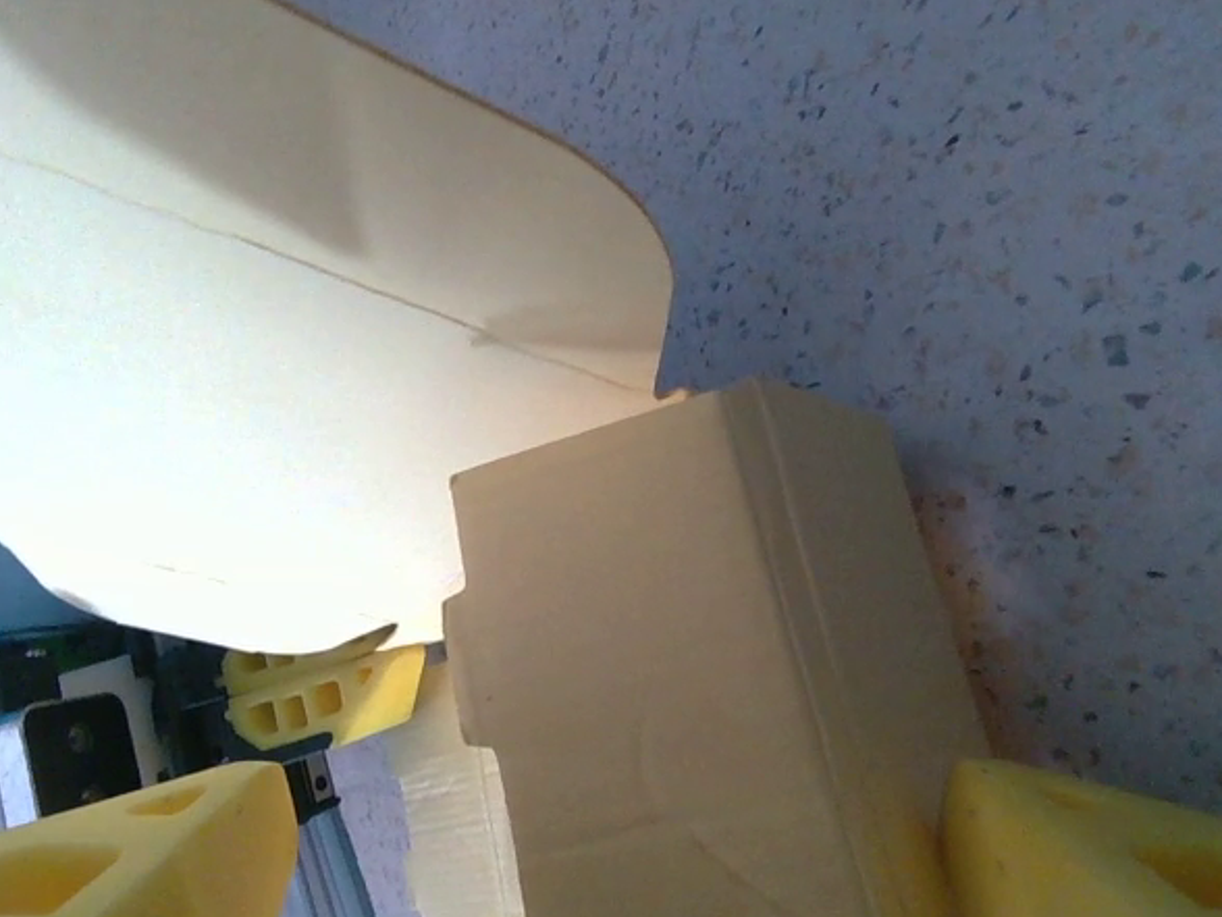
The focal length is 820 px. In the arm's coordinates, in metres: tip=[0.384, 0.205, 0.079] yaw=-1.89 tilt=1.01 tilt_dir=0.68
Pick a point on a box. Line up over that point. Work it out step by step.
Box: pixel (707, 672)
Where the gripper would land: (613, 801)
Gap right in the image: about 0.010 m
Gap up in the image: about 0.016 m
Image right, in the arm's axes = (cos(yaw), sin(yaw)) = (cos(-1.89), sin(-1.89)) = (-0.314, -0.949)
Image up, in the arm's axes = (-sin(yaw), cos(yaw)) = (0.949, -0.314)
Move = gap right * image right + gap up * image up = 0.010 * (-0.314, -0.949) + 0.016 * (0.949, -0.314) = (0.012, -0.015) m
New position = tip + move = (0.384, 0.205) + (0.012, -0.015) = (0.396, 0.190) m
Distance to move = sqrt(0.012^2 + (-0.015)^2) = 0.019 m
Lined up already (within 0.02 m)? 0.019 < 0.02, so yes
